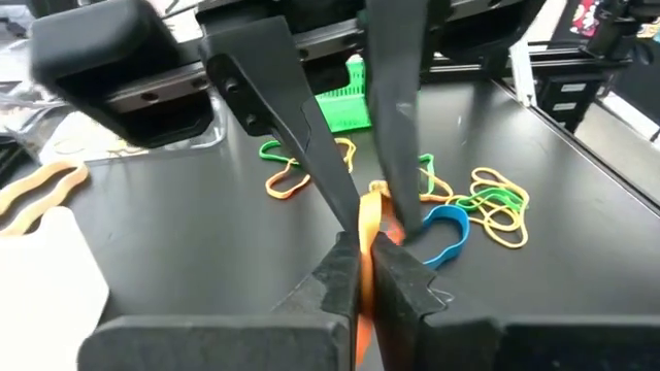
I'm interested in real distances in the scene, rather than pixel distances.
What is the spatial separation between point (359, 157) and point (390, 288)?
0.354 meters

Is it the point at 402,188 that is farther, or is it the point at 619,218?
the point at 619,218

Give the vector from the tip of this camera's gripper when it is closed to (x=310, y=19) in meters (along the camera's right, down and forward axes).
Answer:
(-0.018, -0.082, 0.013)

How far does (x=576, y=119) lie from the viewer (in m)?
0.672

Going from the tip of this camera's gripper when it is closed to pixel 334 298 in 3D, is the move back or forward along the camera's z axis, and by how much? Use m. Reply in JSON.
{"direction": "back", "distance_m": 0.045}

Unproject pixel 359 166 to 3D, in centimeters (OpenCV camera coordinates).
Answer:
(3.2, -2.7, 40.7)

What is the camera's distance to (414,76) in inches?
4.29

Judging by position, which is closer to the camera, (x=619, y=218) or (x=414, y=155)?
(x=414, y=155)

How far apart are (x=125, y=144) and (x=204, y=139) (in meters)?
0.098

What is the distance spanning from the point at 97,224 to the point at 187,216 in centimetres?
9.0

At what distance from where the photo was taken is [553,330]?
0.033m

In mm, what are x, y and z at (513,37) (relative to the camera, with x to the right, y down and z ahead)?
(82, -69, 150)

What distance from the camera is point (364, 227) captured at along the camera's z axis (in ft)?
0.323

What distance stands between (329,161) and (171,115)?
0.298 feet

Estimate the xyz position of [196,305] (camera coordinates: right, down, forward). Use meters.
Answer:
(-0.111, 0.095, 0.270)

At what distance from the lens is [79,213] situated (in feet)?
1.138

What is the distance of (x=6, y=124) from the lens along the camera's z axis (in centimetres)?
37.3

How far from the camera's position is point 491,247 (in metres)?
0.314

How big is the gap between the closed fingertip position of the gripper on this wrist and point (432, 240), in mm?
229

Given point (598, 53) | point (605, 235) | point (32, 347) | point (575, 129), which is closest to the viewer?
point (32, 347)

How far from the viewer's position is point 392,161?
10.6cm

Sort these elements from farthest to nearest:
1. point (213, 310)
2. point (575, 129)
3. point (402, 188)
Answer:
point (575, 129) → point (213, 310) → point (402, 188)

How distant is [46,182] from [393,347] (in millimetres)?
462

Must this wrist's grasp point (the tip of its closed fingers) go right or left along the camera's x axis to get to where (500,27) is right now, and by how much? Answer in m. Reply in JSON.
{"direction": "right", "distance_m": 0.066}

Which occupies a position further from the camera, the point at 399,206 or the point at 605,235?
the point at 605,235

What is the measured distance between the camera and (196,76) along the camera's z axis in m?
0.129

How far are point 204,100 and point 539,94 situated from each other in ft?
2.200
